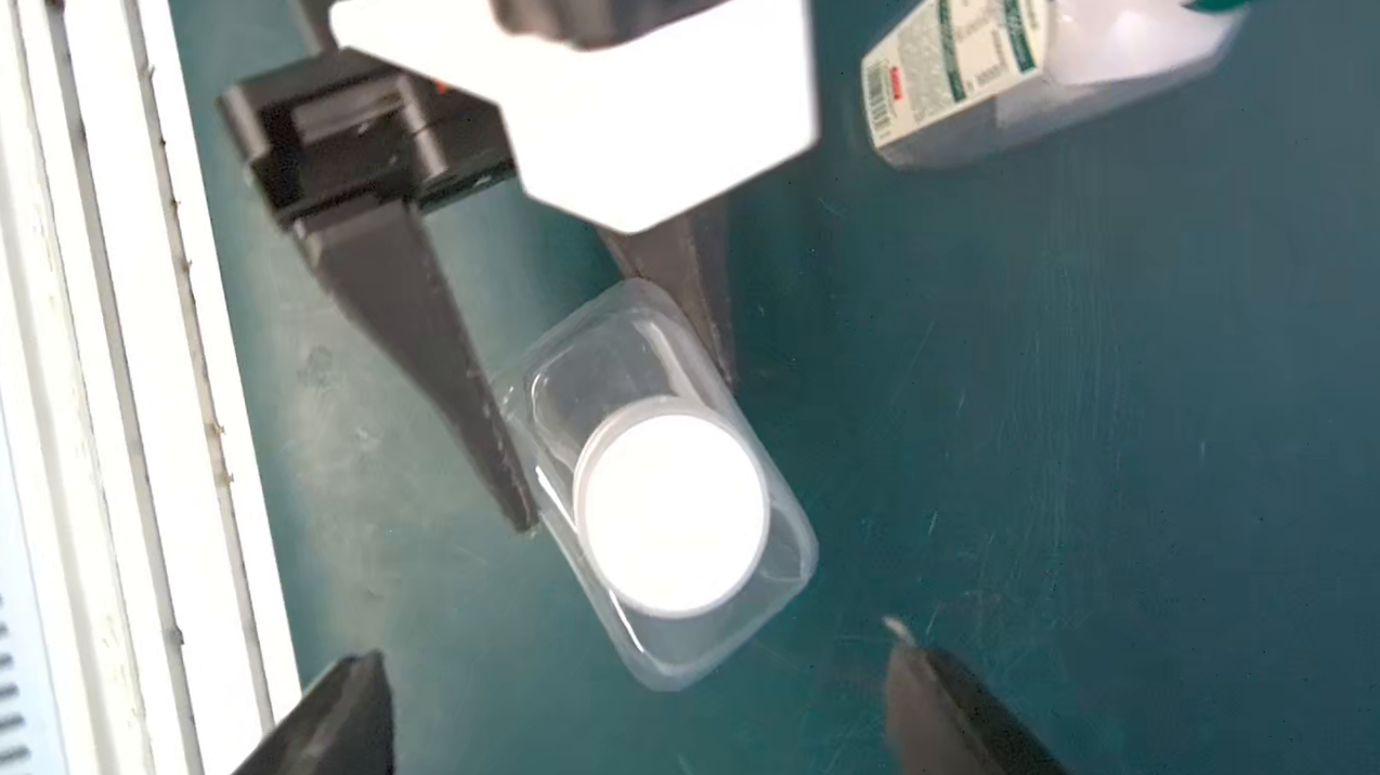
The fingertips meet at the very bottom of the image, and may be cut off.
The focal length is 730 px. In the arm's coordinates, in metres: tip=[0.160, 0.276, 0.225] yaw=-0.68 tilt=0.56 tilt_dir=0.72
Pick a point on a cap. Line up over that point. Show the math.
Cap: pixel (672, 515)
Where the gripper would land: (607, 590)
Offset right in the picture ≈ 0.013 m
Offset up in the picture ≈ 0.013 m
Picture right, in the arm's axes = (cos(yaw), sin(yaw)) = (cos(-0.68), sin(-0.68)) = (0.778, -0.629)
Picture up, in the arm's axes = (-sin(yaw), cos(yaw)) = (0.629, 0.778)
Move = offset right × picture right + offset up × picture up = 0.013 × (0.778, -0.629) + 0.013 × (0.629, 0.778) = (0.018, 0.002) m
Goal = tip + move = (0.160, 0.276) + (0.018, 0.002) = (0.178, 0.278) m
Length of the move = √(0.018² + 0.002²) = 0.018 m
Lined up before moving (within 0.02 m)? 0.018 < 0.02, so yes
